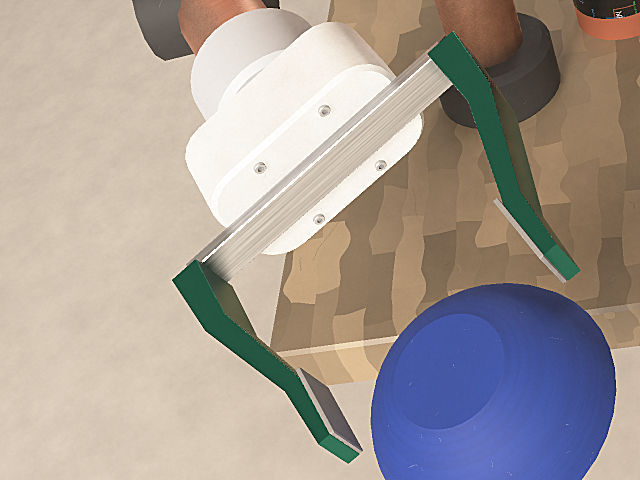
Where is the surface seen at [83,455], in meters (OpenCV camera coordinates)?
(-0.286, 0.261, 1.584)

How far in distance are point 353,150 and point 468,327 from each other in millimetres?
119

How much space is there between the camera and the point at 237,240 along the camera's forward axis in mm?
527

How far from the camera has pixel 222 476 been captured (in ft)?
4.885

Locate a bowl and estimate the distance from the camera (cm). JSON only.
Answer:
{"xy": [494, 389], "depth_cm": 41.0}

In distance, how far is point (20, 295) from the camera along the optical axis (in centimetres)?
184.5

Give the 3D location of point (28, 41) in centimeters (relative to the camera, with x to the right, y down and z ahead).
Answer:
(-52.6, -35.8, 235.9)

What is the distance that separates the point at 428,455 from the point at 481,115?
130 mm

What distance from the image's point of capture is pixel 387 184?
2.369ft

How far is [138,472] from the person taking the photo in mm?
1535

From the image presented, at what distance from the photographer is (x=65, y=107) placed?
2159mm

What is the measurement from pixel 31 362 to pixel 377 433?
4.459 feet

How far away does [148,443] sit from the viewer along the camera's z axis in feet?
5.127

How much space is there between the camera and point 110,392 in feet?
5.400

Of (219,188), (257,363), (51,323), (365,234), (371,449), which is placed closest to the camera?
(257,363)

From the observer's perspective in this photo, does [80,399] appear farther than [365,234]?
Yes

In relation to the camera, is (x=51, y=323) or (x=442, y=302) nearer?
(x=442, y=302)

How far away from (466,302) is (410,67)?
0.383 ft
